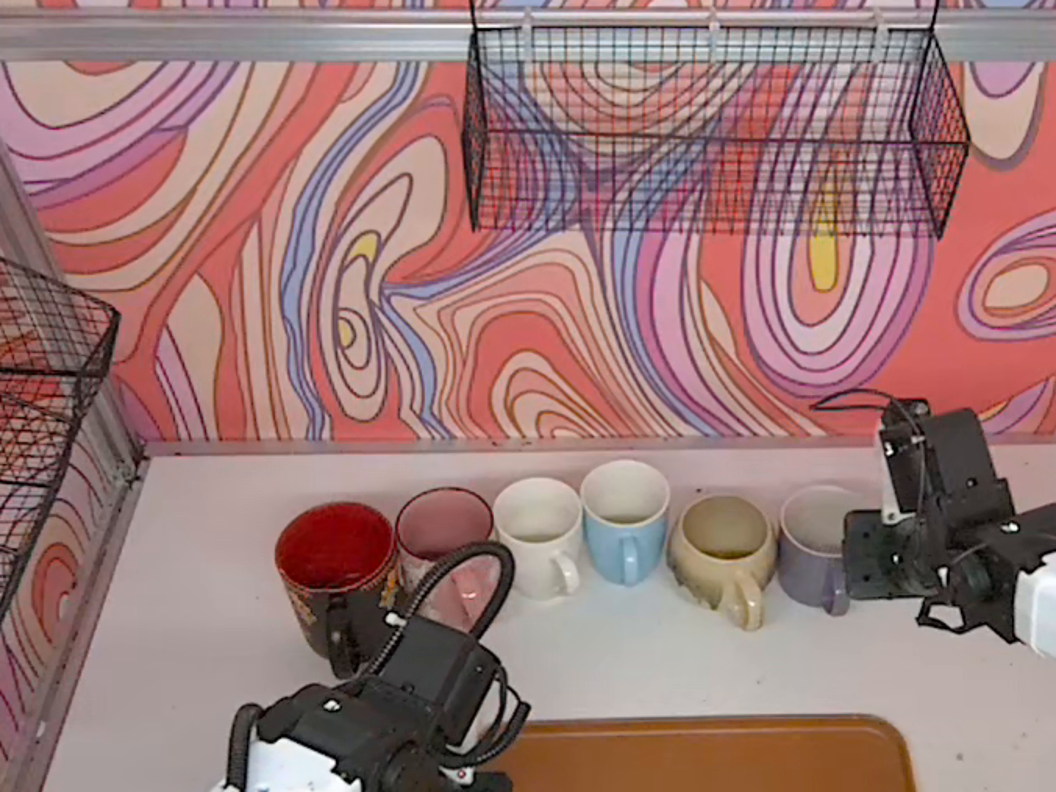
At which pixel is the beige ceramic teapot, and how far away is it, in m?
(724, 538), 1.110 m
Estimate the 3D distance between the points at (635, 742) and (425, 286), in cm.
48.8
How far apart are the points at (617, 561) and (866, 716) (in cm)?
26.0
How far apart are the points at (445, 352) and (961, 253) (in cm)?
52.1
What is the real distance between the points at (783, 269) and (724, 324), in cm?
8.5
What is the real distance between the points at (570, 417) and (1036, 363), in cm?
49.5
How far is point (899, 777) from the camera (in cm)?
97.3
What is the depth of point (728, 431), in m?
1.268
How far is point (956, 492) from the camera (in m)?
0.722
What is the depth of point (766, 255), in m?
1.104
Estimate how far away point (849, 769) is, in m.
0.986
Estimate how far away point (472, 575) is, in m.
0.987
